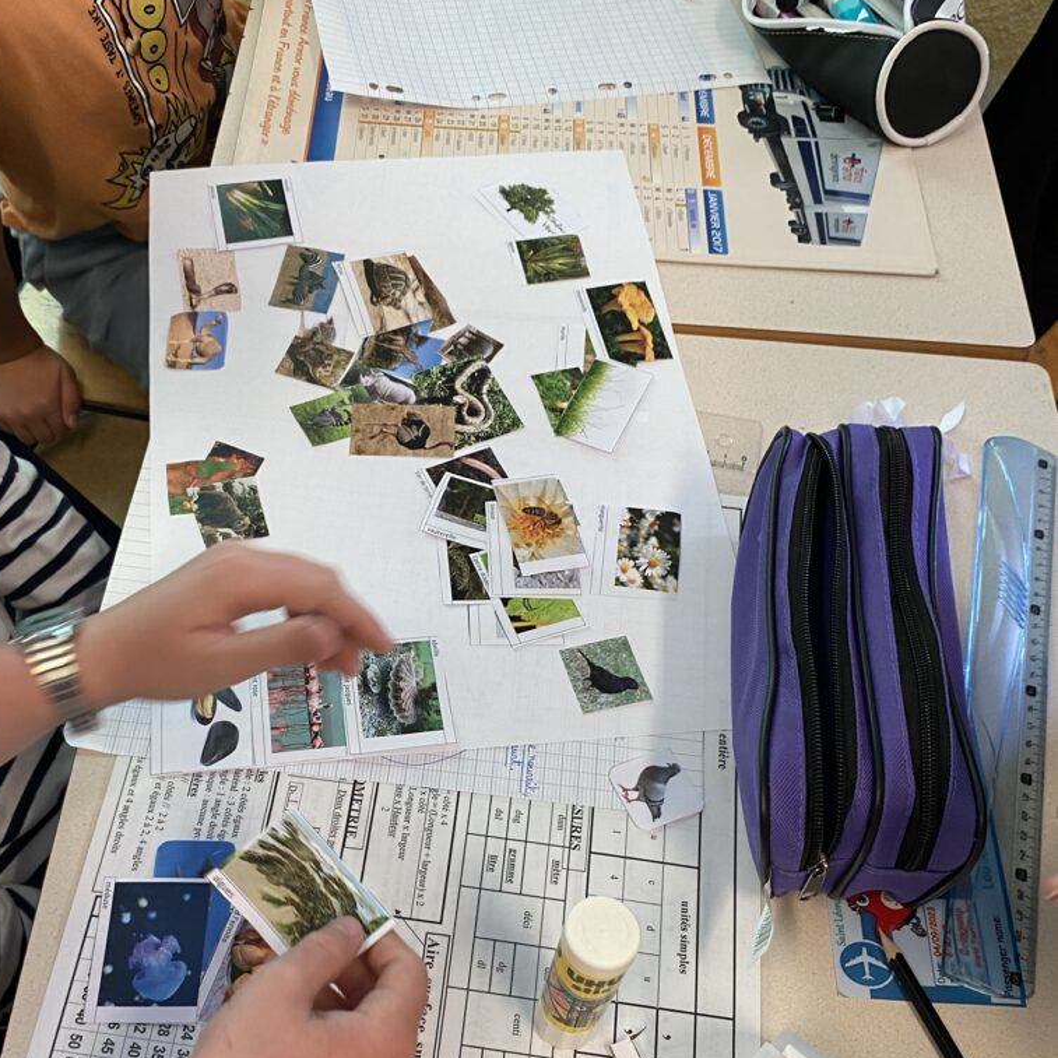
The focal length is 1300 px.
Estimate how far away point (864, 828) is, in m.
0.551
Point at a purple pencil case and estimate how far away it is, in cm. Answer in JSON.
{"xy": [851, 671], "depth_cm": 58.2}
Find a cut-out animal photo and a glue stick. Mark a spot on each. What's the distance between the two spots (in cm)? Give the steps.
Cut-out animal photo: pixel (298, 885), depth: about 54.7 cm
Glue stick: pixel (586, 970), depth: about 50.4 cm
Difference across the image: about 12.0 cm
Depth difference = 54.7 - 50.4 = 4.3 cm
Total distance = sqrt(difference across the image^2 + depth difference^2) = sqrt(12.0^2 + 4.3^2) = 12.7 cm
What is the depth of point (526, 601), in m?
0.661
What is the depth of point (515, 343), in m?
0.742
